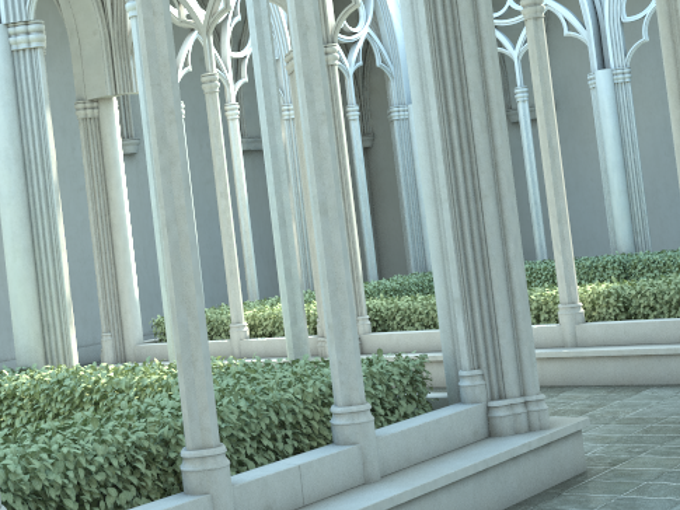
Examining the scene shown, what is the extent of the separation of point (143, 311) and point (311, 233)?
924 cm

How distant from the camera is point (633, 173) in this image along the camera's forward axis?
71.3 ft

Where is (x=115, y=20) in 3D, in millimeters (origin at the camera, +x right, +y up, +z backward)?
(-3082, 3238, -16822)

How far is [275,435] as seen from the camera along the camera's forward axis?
7.41m

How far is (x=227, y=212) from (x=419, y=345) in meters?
3.25

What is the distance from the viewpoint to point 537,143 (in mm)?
27382

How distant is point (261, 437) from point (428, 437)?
114cm

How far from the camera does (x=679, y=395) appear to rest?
460 inches

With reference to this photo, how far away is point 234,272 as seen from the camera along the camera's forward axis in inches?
631

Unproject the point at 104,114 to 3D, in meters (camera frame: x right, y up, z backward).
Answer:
(-3.28, 1.97, -17.09)

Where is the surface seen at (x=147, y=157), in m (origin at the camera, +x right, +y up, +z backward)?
(-1.61, 0.82, -10.33)

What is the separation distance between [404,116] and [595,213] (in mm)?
5496

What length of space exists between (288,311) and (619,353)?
441 cm

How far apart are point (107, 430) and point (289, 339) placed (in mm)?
3132

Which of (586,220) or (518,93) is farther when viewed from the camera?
(586,220)

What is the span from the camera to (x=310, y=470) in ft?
22.5

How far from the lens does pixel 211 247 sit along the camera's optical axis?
25222 millimetres

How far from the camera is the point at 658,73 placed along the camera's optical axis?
25.7 m

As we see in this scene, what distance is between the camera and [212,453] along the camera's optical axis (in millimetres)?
6206

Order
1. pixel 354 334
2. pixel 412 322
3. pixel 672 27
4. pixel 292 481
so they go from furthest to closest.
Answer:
pixel 412 322, pixel 672 27, pixel 354 334, pixel 292 481

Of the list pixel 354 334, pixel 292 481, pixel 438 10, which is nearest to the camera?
pixel 292 481

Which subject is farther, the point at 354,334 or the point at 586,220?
the point at 586,220

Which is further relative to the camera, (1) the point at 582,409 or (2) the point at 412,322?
(2) the point at 412,322
